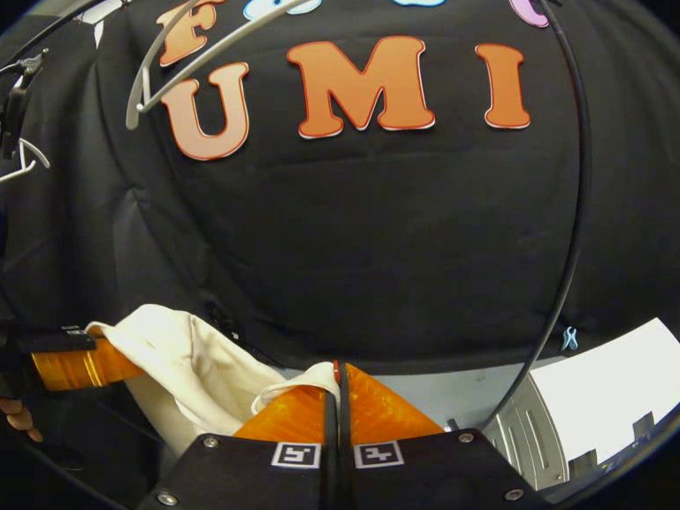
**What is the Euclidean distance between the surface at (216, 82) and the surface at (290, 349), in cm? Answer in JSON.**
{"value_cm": 127.2}

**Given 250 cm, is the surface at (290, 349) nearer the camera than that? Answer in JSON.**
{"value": true}

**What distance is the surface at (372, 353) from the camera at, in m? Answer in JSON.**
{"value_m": 1.262}

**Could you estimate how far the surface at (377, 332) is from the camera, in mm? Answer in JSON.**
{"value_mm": 1163}

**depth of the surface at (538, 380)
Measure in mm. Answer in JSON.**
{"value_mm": 457}

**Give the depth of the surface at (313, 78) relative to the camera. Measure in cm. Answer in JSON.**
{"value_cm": 65.0}

